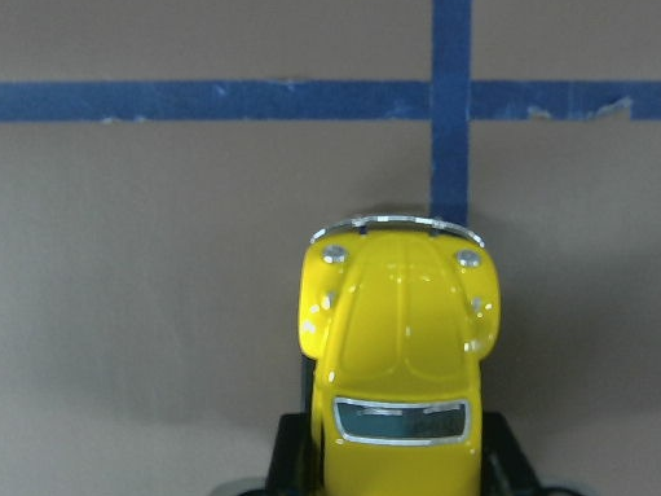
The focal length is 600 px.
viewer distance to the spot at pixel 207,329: 6.4 inches
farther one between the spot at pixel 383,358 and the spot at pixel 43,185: the spot at pixel 43,185
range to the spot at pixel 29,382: 6.5 inches
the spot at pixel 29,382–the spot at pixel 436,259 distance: 4.5 inches
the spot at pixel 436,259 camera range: 5.4 inches
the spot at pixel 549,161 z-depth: 6.1 inches
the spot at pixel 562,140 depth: 6.1 inches
